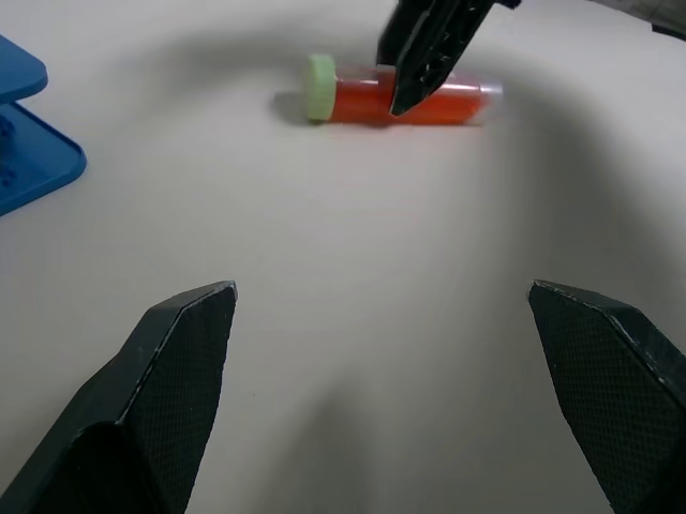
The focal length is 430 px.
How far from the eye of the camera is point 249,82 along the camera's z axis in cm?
24.9

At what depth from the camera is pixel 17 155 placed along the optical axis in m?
0.177

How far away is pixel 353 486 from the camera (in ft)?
0.378

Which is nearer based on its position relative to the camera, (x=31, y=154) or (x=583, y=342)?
(x=583, y=342)

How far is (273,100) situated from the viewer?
24.2 centimetres

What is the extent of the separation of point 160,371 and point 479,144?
0.226 meters

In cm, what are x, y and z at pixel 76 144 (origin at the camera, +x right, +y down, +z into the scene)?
(-11.8, -5.1, 18.6)

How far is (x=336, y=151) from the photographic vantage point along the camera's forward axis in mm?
220

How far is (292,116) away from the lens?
0.234 metres

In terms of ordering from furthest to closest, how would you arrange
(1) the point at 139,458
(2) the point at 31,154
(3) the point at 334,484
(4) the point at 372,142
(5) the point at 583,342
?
(4) the point at 372,142 → (2) the point at 31,154 → (3) the point at 334,484 → (5) the point at 583,342 → (1) the point at 139,458

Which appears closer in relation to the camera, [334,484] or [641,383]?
[641,383]

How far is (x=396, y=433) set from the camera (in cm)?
12.7

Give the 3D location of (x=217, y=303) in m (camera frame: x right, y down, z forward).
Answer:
(-0.026, 0.009, 0.089)

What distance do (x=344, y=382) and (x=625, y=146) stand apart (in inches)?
9.89

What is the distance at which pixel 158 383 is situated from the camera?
6.2 cm

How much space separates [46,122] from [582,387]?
0.242 meters

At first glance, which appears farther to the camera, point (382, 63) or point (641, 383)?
point (382, 63)

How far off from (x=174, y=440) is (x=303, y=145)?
17.6 centimetres

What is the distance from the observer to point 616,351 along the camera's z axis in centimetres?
6.9

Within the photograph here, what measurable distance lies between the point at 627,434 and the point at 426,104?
0.671 feet

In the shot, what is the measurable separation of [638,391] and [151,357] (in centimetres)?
7.3

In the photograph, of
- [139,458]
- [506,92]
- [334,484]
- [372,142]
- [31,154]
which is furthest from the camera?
[506,92]

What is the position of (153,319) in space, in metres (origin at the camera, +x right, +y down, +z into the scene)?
(-0.032, 0.010, 0.072)
